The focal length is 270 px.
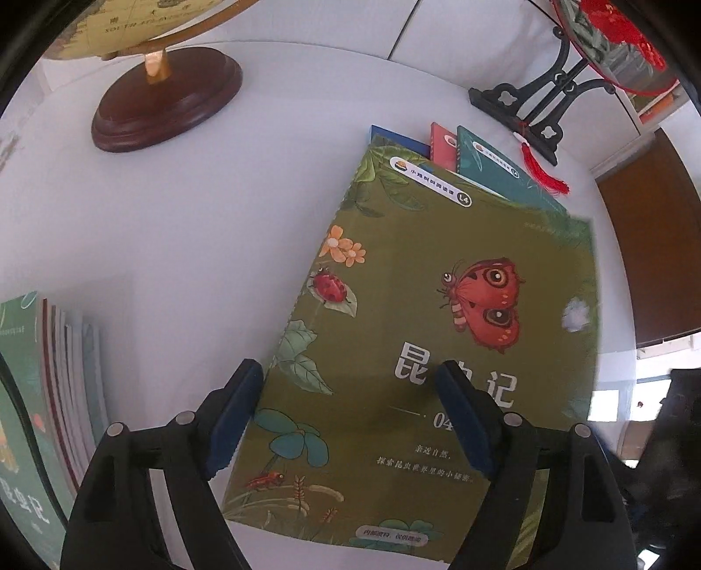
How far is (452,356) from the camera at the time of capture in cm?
11.7

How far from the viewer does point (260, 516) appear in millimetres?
82

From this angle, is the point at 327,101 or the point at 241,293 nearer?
the point at 241,293

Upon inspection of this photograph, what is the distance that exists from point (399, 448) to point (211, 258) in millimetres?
128

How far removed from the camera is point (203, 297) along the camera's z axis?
0.393ft

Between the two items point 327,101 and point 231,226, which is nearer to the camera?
point 231,226

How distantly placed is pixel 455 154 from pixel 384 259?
12.5cm

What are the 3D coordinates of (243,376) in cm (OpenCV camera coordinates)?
(-4.0, 3.2, 9.4)

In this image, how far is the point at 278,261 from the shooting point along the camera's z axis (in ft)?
0.44

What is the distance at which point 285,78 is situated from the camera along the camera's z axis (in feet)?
0.57

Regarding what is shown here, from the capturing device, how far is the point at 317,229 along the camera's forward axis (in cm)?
14.5

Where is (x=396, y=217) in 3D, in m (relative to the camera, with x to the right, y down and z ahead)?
(0.025, -0.038, 0.133)

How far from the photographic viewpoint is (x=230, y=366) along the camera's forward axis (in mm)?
116

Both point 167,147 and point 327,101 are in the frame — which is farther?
point 327,101

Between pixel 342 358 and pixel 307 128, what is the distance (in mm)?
154

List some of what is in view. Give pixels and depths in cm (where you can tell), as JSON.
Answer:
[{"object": "blue book", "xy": [394, 137]}, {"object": "globe", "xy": [161, 66]}, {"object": "white desk", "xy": [184, 228], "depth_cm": 12.4}, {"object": "black fan stand", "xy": [525, 105], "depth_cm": 22.3}, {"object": "olive-green insect book", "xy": [438, 307], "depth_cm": 12.4}, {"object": "teal book", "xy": [494, 172], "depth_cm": 18.5}]

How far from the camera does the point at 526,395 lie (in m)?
0.11

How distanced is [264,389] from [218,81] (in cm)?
21.0
